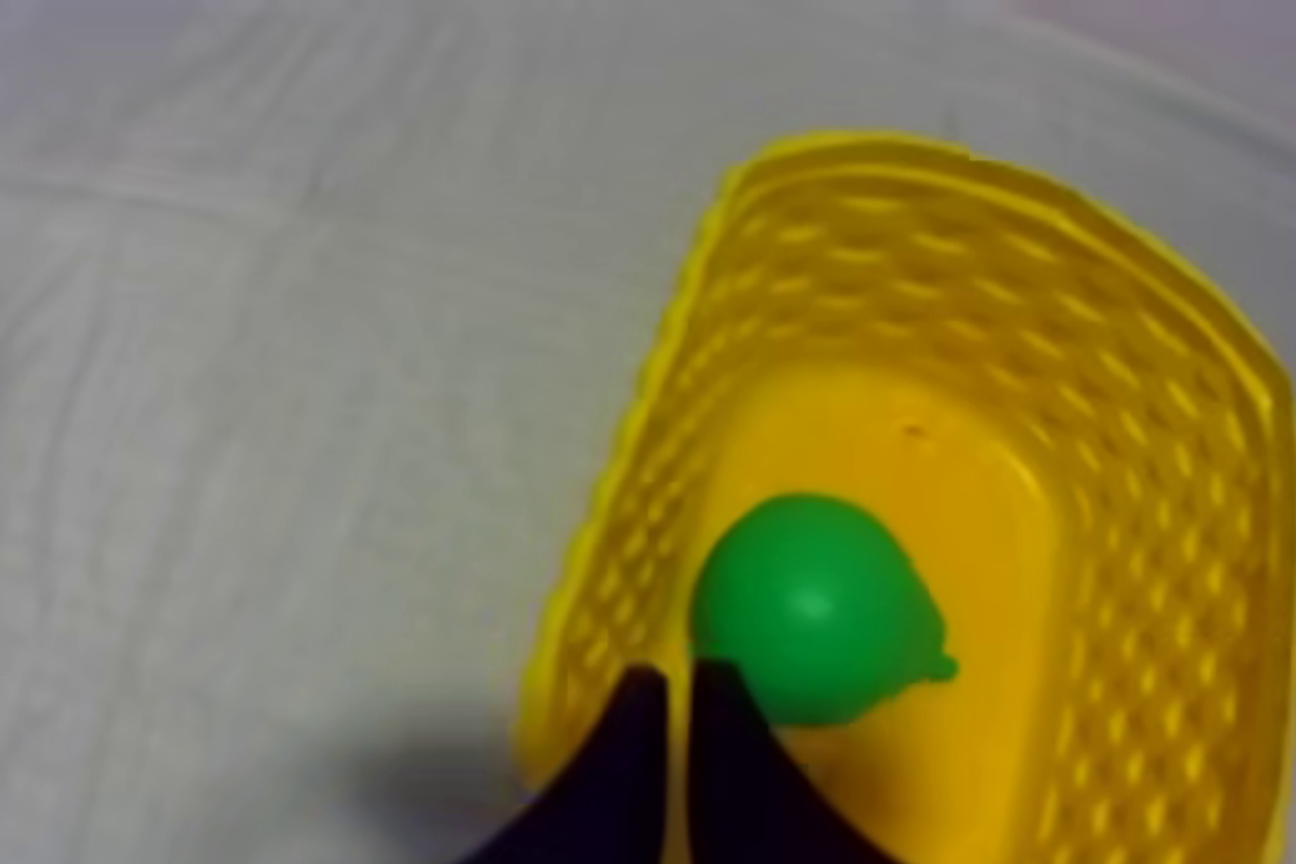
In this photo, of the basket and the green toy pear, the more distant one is the basket.
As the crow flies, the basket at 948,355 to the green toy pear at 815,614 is five inches.
